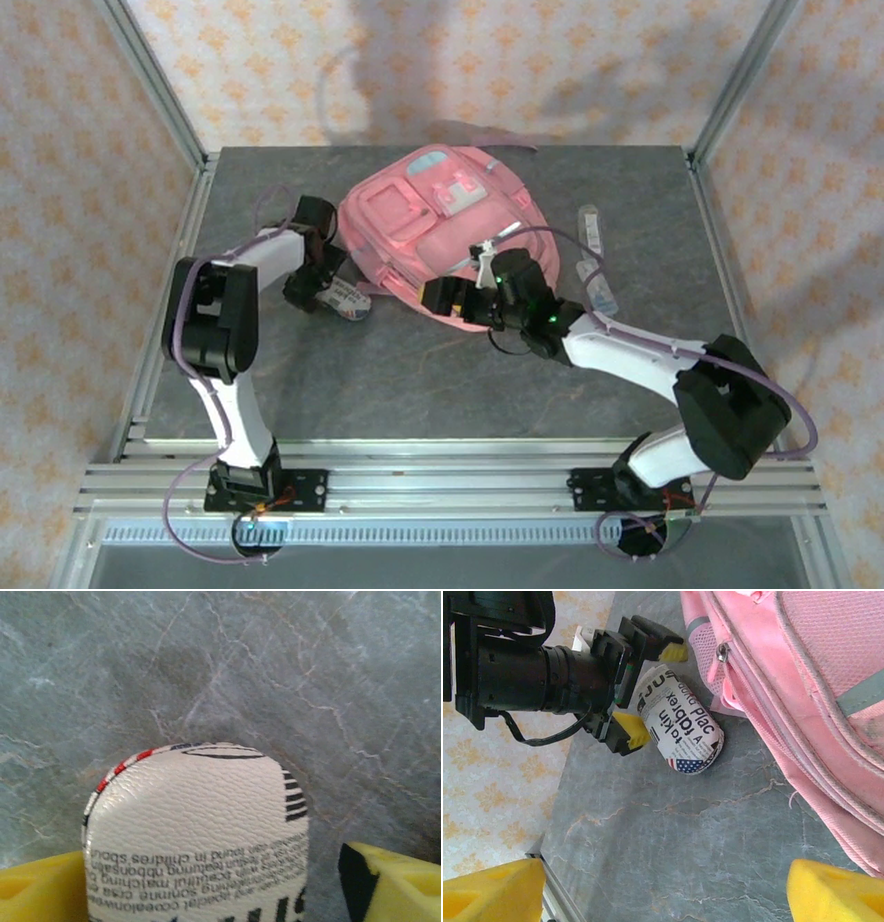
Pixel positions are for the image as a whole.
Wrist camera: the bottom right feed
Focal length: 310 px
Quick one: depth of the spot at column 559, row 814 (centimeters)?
56.3 cm
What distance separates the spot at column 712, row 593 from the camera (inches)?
9.1 in
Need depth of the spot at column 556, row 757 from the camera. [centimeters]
66.1 cm
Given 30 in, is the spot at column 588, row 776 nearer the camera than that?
yes
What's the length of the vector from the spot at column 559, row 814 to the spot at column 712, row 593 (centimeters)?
46.3 cm
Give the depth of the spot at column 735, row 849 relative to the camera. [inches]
10.0 in
